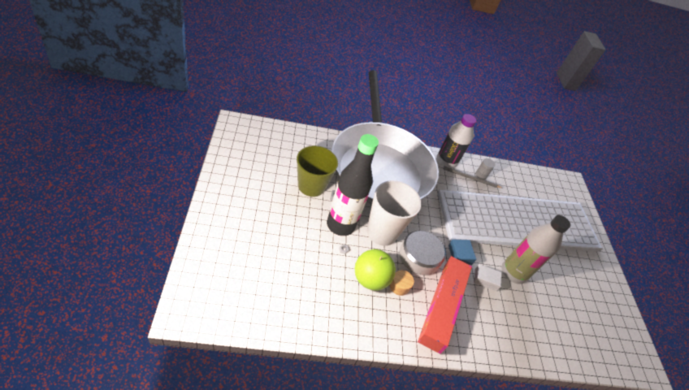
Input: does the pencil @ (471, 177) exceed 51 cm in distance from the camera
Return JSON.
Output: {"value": true}
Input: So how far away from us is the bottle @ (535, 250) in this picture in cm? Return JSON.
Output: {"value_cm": 83.0}
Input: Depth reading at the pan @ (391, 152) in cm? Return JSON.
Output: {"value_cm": 107.1}
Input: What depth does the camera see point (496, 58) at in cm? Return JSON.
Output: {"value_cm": 270.4}
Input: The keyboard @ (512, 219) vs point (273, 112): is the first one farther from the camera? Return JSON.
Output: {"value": false}
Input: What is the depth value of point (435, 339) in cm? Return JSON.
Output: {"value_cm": 75.3}
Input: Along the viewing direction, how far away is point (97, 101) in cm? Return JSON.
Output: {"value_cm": 182.1}
